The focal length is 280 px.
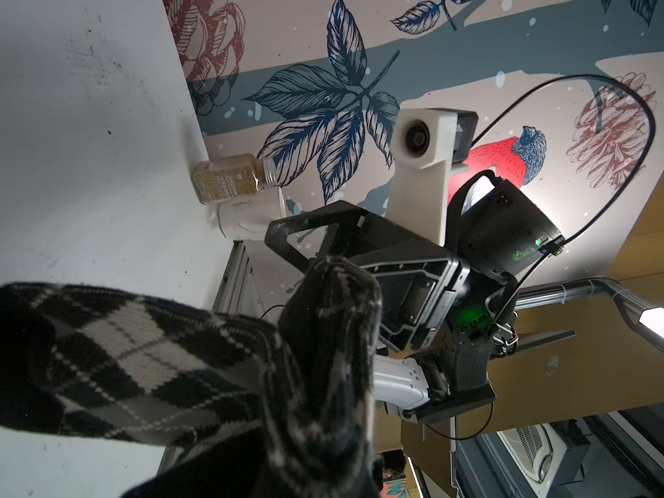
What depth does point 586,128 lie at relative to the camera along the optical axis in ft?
1.933

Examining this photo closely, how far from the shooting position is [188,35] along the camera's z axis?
17.38 inches

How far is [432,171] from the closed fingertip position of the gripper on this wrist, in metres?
0.154

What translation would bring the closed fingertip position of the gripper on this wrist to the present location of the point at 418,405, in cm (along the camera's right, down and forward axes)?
(14.1, 18.1, 36.3)

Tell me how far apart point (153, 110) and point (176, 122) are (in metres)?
0.063

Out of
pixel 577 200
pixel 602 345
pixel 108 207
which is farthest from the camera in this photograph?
pixel 602 345

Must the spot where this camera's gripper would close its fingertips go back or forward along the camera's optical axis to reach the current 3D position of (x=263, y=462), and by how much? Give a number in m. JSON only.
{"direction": "back", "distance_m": 0.036}

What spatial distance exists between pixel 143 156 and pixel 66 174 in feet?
0.342

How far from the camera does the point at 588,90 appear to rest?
1.821 feet

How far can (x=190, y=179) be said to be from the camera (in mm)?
378

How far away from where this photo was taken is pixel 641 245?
2.499 ft

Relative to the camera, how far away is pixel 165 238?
284mm

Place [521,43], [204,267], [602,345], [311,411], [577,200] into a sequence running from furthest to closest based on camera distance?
1. [602,345]
2. [577,200]
3. [521,43]
4. [204,267]
5. [311,411]

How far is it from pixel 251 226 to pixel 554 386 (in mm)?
1236

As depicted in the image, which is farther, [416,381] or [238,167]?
[416,381]

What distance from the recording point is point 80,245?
6.86 inches

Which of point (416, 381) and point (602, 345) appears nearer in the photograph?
point (416, 381)

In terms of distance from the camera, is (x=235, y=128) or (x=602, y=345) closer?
(x=235, y=128)

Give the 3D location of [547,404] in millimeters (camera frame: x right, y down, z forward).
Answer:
(807, 551, 1139)

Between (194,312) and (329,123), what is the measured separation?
0.516m

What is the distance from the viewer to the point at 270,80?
1.593ft

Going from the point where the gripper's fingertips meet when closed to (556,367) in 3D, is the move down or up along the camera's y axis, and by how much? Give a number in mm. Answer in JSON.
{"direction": "down", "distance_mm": 337}

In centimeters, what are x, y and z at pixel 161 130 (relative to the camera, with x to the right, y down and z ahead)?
(-20.1, -12.9, 31.0)

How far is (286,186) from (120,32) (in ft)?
1.140

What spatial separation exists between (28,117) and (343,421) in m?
0.228

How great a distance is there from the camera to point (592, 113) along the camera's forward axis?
1.891ft

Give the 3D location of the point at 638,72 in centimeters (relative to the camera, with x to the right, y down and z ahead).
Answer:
(55.3, -30.0, 54.7)
